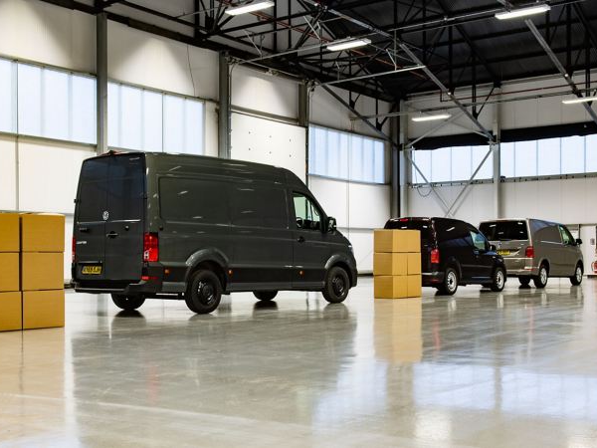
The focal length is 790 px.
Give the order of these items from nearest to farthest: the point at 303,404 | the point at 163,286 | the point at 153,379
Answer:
the point at 303,404 → the point at 153,379 → the point at 163,286

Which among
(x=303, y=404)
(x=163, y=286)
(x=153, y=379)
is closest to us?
(x=303, y=404)

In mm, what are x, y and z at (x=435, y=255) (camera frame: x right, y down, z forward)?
(3097, 710, 17986)

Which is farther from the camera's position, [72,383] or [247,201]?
[247,201]

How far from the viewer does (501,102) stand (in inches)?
1246

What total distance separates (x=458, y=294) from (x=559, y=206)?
15.2 metres

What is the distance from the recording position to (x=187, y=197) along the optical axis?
1160 centimetres

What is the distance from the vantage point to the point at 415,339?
28.6ft

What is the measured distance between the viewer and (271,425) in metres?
4.40

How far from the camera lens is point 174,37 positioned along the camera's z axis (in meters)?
23.7

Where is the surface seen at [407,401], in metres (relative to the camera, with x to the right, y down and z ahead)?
(0.70, 1.14, 5.11)

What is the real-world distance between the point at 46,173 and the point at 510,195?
2048cm

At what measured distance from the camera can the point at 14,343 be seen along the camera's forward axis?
8118 millimetres

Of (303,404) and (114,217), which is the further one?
(114,217)

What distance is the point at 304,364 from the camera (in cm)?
675

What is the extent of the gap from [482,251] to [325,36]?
12910mm

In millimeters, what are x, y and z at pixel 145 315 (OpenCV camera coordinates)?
(-2323, 1385, 11930)

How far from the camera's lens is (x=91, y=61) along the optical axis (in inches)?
837

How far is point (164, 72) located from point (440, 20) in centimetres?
811

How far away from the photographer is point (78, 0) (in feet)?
69.1

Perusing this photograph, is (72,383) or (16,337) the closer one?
(72,383)

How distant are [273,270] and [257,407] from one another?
26.4 ft

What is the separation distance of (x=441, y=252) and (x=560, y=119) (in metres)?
16.4
